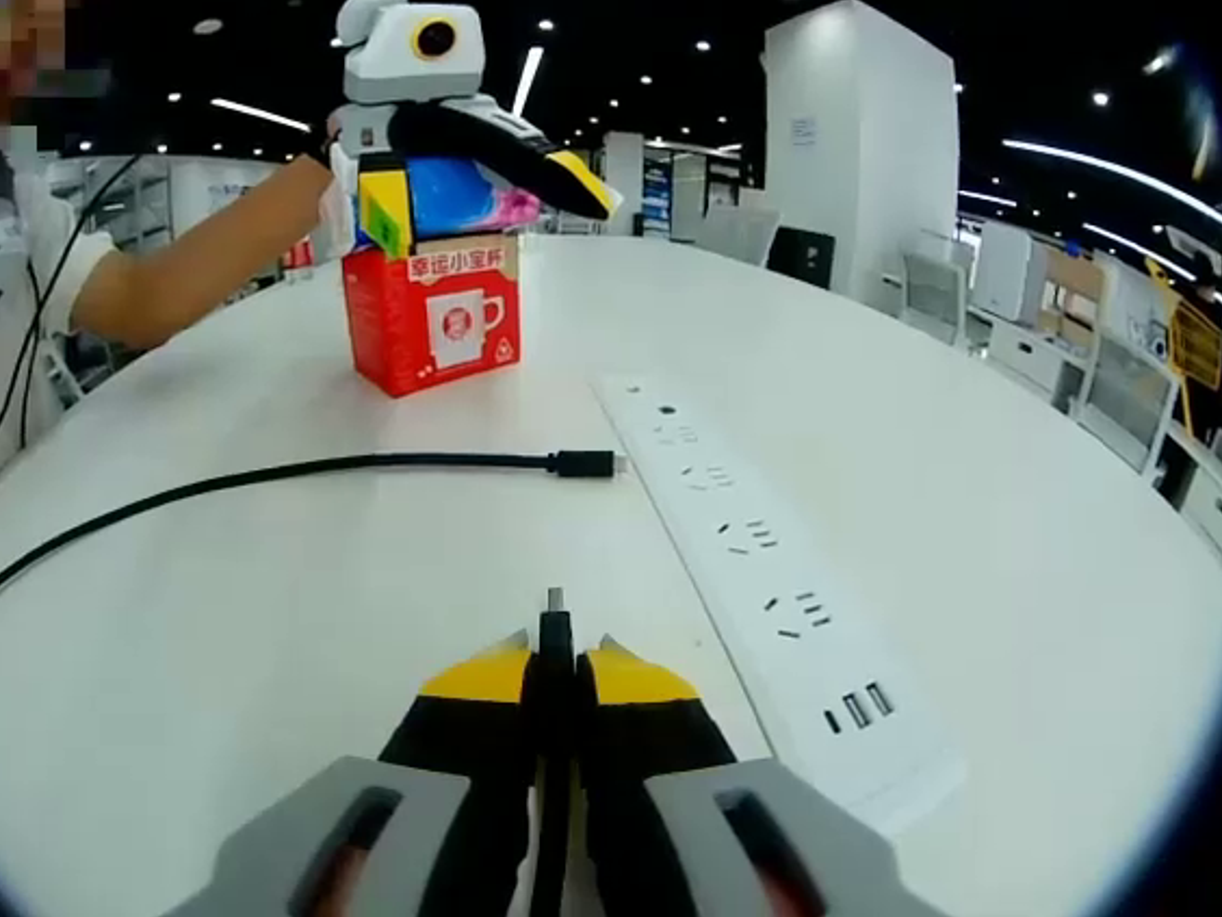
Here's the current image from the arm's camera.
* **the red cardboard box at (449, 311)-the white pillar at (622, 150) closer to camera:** the red cardboard box
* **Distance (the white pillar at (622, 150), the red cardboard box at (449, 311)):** 632 cm
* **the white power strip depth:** 11 cm
